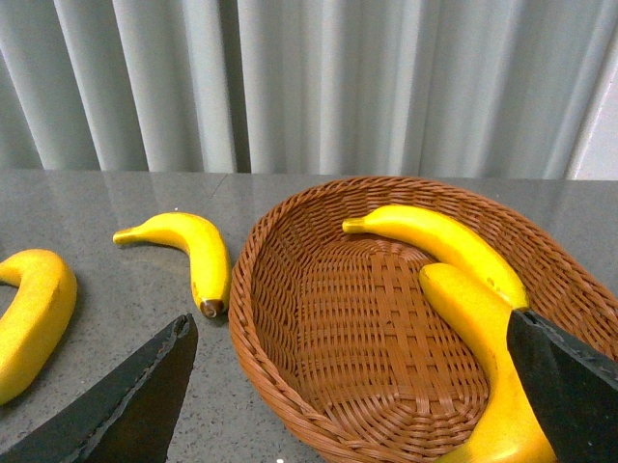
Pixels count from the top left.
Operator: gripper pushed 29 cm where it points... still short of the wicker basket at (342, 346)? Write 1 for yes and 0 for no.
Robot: 0
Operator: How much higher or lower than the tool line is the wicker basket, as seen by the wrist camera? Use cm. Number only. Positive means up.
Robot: -15
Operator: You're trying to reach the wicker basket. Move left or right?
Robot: right
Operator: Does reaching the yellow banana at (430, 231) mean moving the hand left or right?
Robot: right
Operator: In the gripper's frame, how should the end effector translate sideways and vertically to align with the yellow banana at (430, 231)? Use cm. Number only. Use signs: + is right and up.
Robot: (11, -12)
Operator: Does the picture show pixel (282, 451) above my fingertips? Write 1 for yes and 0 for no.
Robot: 0
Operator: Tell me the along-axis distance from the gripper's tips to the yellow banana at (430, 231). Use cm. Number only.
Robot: 26
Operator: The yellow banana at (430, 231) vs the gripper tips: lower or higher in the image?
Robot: higher
